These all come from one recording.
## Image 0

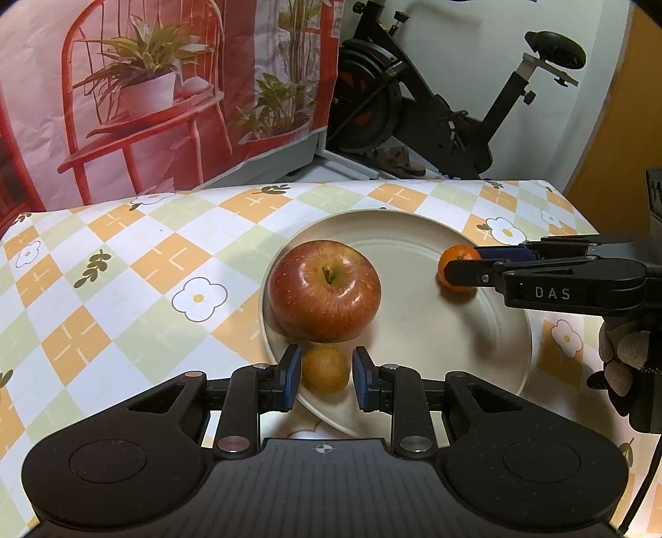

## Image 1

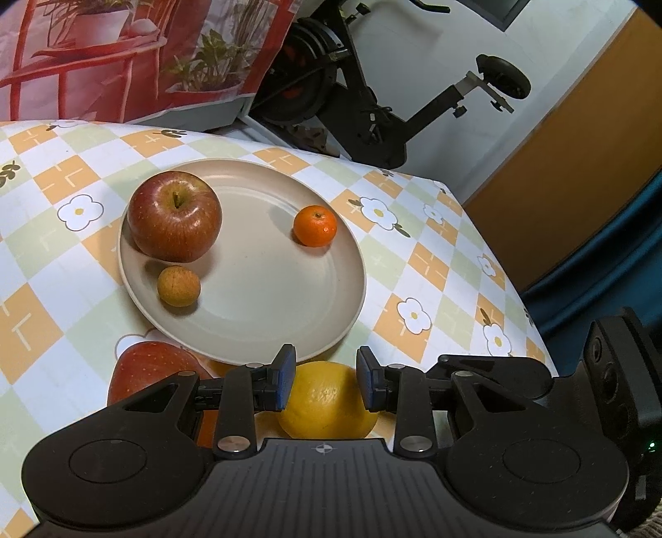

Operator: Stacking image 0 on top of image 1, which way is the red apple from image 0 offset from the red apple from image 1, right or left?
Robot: right
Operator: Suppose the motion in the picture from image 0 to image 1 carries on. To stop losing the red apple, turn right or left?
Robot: left
